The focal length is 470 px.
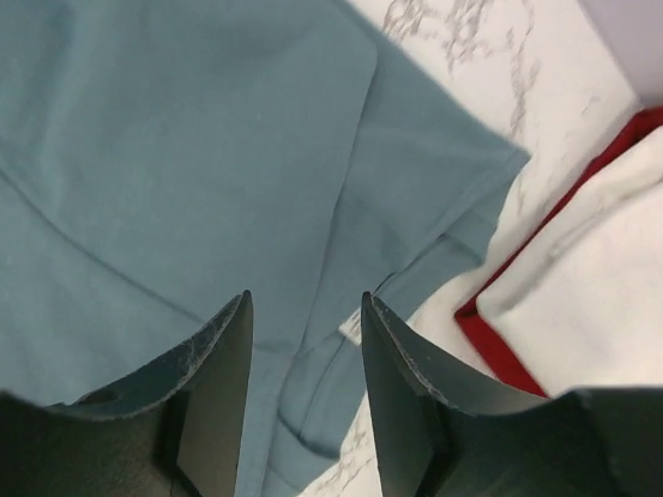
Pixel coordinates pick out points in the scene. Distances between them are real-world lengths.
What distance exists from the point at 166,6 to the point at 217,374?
20.3cm

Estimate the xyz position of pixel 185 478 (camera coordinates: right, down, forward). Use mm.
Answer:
(-22, 35, 69)

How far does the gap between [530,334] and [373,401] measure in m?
0.17

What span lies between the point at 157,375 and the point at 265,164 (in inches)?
7.02

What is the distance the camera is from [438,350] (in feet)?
0.33

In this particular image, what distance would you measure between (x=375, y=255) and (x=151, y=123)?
0.14m

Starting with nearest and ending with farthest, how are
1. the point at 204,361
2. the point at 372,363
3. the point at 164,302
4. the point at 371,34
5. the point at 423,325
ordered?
the point at 204,361 → the point at 372,363 → the point at 164,302 → the point at 371,34 → the point at 423,325

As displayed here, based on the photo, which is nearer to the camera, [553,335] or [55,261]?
[55,261]

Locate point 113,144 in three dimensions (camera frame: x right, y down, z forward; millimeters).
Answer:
(-106, -50, 221)

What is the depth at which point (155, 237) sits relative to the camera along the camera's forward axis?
0.763ft

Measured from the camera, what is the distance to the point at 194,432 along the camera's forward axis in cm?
7.5

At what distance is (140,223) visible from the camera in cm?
22.9

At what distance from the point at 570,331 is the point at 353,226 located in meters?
0.14

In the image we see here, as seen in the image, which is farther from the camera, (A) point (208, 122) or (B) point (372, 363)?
(A) point (208, 122)

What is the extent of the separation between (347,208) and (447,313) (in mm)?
97

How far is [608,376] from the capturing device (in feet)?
0.90

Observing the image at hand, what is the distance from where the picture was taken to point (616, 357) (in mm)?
277

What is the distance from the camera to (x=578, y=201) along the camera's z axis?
304mm

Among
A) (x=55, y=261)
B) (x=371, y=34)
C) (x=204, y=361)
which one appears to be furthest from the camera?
(x=371, y=34)

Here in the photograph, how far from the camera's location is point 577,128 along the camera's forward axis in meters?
0.33

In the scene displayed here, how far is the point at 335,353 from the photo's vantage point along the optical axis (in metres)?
0.28

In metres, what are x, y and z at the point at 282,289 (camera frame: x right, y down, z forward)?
(-0.027, 0.023, 0.260)

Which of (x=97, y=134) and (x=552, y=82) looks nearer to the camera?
(x=97, y=134)
